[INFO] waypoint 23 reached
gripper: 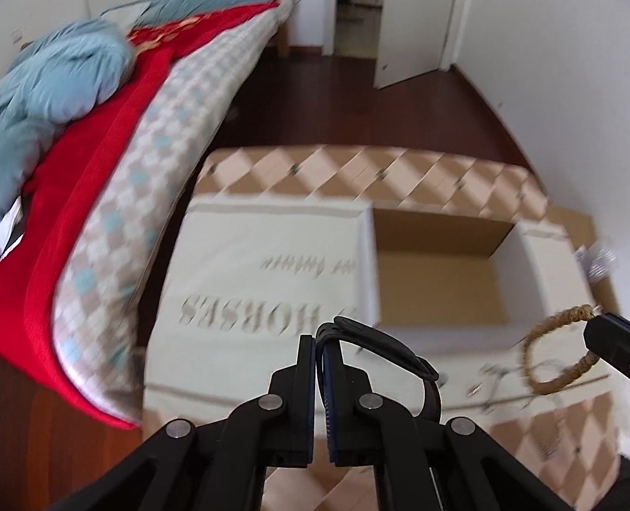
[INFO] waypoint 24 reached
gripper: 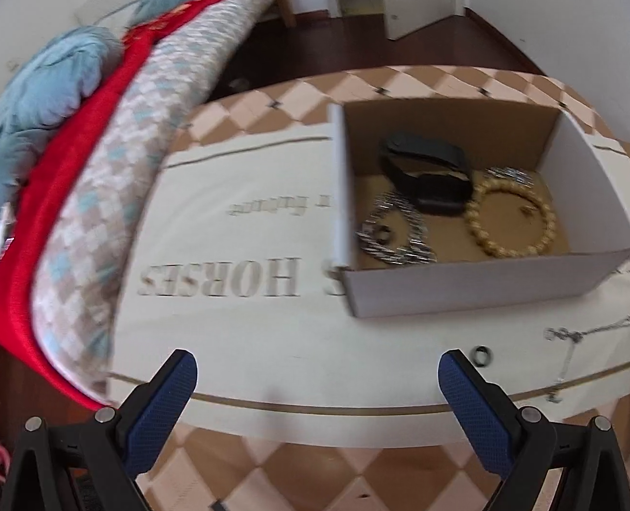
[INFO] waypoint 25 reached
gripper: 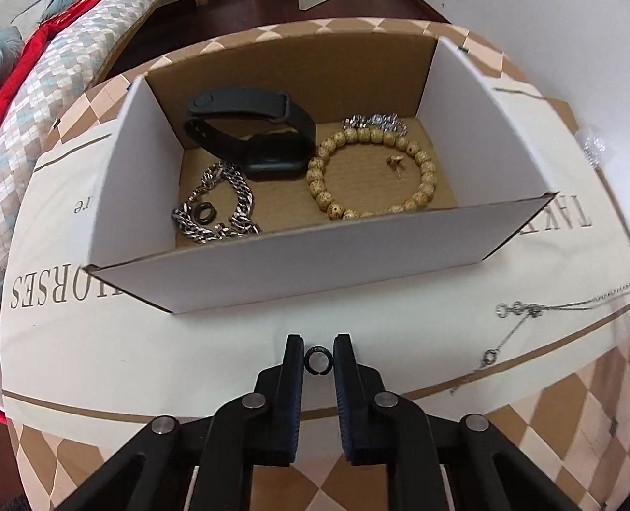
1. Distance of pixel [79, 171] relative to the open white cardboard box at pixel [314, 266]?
approximately 23.5 centimeters
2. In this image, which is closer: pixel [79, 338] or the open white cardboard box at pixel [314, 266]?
the open white cardboard box at pixel [314, 266]
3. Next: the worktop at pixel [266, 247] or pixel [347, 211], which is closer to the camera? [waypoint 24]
pixel [347, 211]
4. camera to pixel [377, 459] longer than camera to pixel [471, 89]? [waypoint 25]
no
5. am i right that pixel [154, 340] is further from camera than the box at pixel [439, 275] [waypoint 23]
no
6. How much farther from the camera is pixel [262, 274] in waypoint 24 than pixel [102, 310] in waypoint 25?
6.2 centimeters
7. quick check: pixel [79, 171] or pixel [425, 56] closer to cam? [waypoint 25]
pixel [425, 56]
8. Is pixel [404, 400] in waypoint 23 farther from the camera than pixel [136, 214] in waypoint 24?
no
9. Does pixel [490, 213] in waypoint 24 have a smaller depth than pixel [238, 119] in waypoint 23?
yes
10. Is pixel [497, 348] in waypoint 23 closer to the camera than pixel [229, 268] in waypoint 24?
no
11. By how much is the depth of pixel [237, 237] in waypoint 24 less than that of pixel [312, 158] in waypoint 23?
18.4 centimeters
